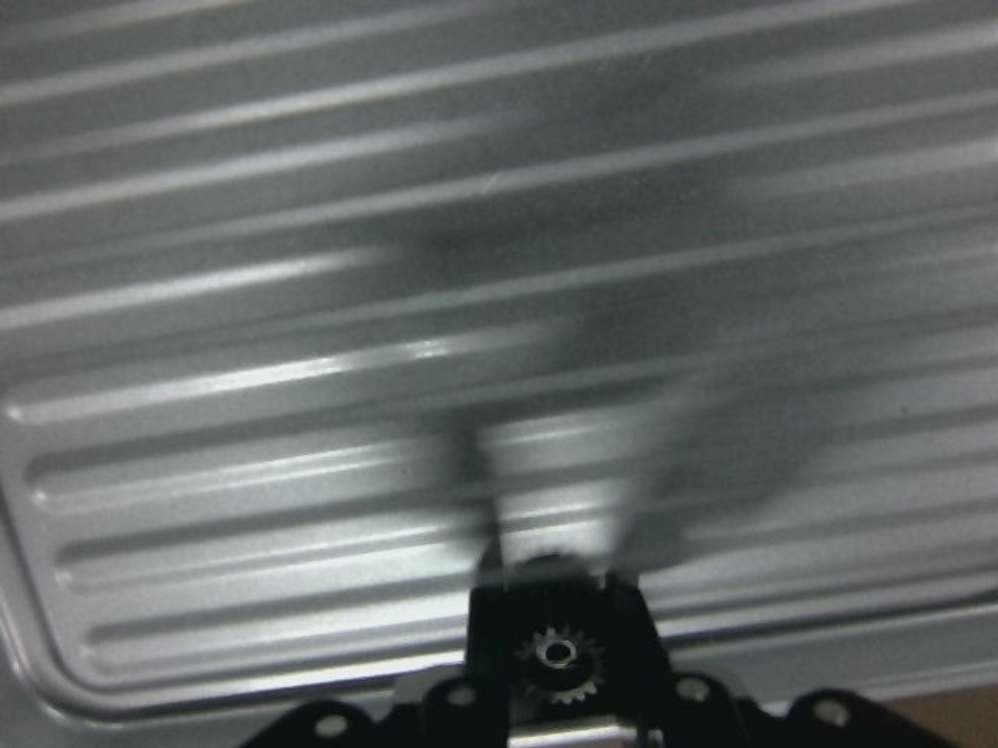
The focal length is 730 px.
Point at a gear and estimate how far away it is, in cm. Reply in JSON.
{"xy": [563, 661], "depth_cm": 15.9}
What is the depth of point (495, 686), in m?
0.115
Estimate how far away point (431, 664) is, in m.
0.180
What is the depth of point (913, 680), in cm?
18.0
